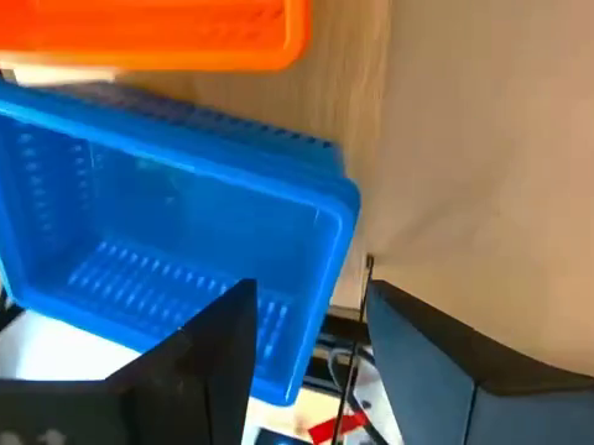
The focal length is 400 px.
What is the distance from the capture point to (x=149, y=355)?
0.064 meters

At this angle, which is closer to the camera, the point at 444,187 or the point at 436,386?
the point at 436,386

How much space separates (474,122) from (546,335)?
0.504 feet

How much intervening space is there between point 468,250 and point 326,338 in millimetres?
117

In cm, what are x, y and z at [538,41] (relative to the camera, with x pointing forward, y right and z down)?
(18.2, 10.7, -8.0)

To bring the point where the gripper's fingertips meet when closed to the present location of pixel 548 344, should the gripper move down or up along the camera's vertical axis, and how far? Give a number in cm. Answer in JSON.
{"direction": "down", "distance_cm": 6.0}

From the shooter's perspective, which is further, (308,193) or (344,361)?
(344,361)

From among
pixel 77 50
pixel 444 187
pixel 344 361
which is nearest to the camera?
pixel 77 50

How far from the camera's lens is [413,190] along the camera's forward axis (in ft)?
0.773

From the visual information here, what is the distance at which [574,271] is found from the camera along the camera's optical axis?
23.7 cm

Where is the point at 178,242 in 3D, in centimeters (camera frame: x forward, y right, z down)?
(26.3, -7.9, 1.4)

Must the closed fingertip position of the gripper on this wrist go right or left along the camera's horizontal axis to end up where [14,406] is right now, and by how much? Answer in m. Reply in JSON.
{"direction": "left", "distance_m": 0.029}

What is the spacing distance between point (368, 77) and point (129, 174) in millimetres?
152

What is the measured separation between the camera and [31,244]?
0.698ft

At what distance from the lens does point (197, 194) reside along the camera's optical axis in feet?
0.788

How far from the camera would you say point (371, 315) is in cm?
10.0

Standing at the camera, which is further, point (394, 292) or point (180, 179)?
point (180, 179)

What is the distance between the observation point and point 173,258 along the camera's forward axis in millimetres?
268

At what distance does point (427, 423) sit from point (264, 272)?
0.622ft

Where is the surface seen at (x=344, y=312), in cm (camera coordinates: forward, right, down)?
(29.7, 3.5, 6.6)

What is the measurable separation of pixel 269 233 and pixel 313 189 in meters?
0.113

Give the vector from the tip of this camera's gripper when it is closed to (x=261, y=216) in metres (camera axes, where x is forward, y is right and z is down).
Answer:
(0.127, -0.026, -0.023)

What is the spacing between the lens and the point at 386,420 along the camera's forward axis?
1.053ft

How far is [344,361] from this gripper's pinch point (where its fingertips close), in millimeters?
216

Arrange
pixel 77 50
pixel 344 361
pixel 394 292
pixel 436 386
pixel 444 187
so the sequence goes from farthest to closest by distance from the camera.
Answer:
pixel 344 361 → pixel 444 187 → pixel 77 50 → pixel 394 292 → pixel 436 386

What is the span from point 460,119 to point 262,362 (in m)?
0.166

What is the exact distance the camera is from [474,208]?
23.2 cm
